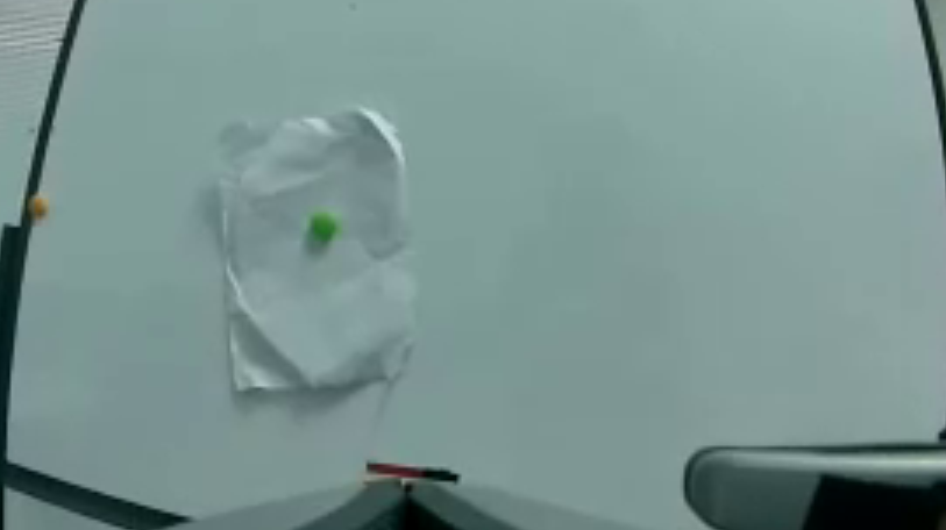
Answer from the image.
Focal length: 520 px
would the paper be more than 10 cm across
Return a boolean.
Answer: true
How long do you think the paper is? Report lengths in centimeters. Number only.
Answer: 29.5
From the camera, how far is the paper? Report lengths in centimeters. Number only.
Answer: 54.4
